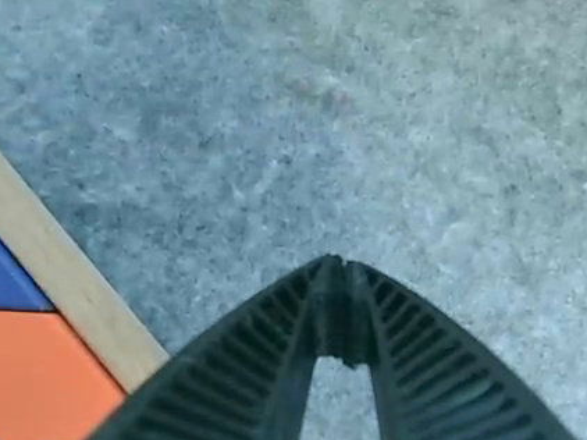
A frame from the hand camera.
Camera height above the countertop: 159 millimetres.
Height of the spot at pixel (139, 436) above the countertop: 73 millimetres.
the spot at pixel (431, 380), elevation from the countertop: 64 millimetres.
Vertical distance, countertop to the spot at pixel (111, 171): 0 millimetres.
